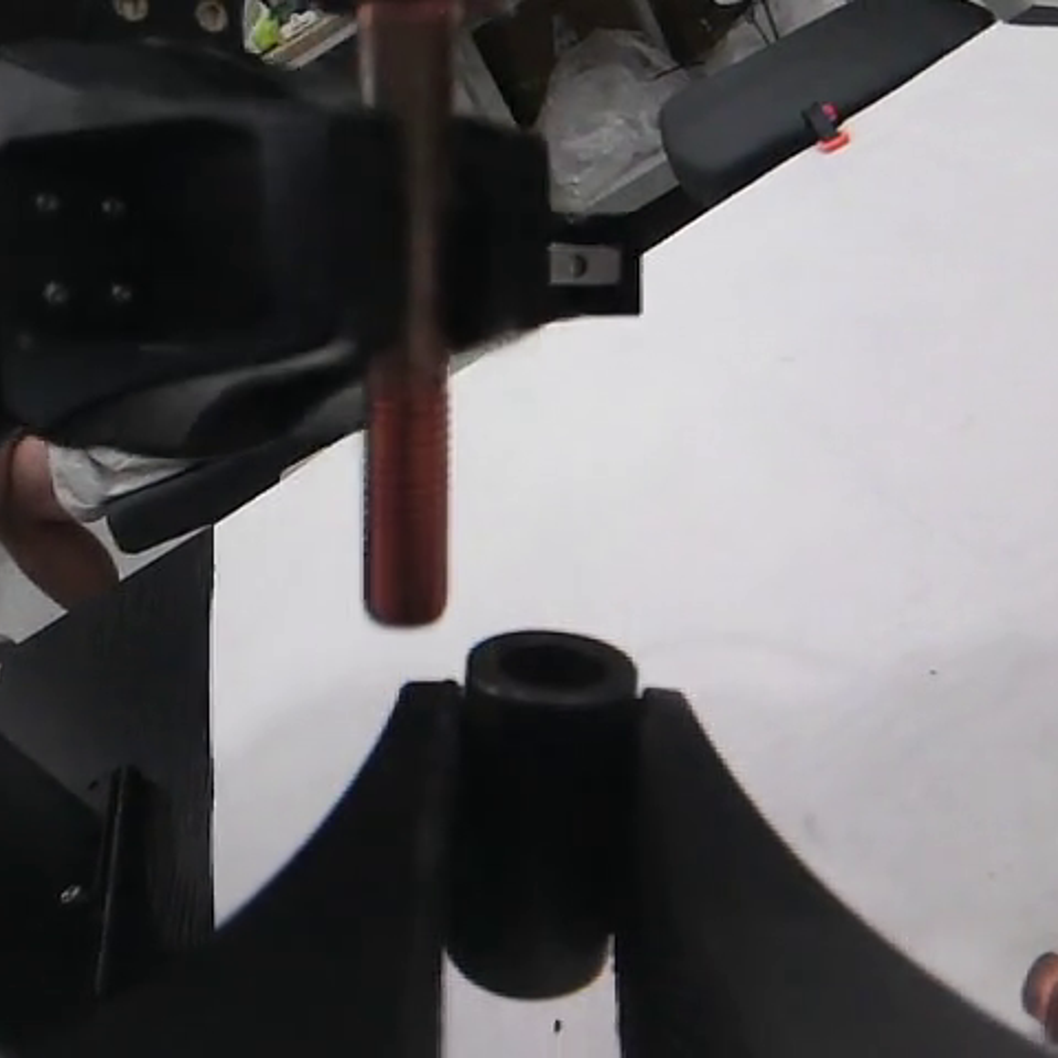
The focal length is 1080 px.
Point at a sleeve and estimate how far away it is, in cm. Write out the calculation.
Pixel: (543, 838)
Opposite edges: (536, 1000), (549, 632)
Size in the image = sqrt((549 - 536)^2 + (1000 - 632)^2) = 368 px
Actual size ≈ 3.6 cm
Distance from the camera = focal length * actual size / size in the image = 1080 * 3.6 / 368 = 10.6 cm
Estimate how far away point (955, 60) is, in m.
0.64
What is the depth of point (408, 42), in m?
0.11
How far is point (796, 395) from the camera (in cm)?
46.7
